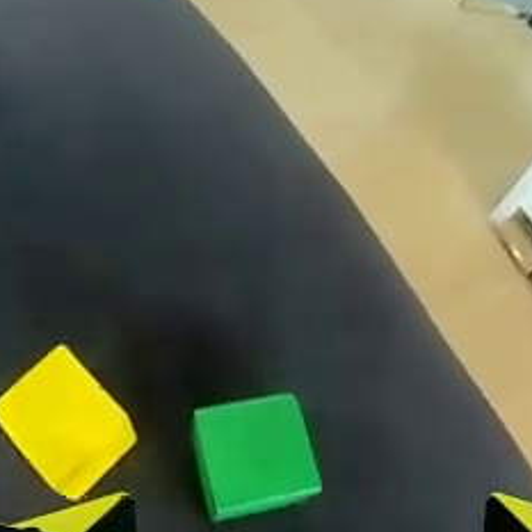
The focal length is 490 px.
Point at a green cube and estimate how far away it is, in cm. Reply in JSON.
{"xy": [254, 453], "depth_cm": 12.6}
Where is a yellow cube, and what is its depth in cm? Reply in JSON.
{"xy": [62, 418], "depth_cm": 11.4}
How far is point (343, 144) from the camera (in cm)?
128.0
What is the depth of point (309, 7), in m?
1.60
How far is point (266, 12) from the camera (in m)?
1.51
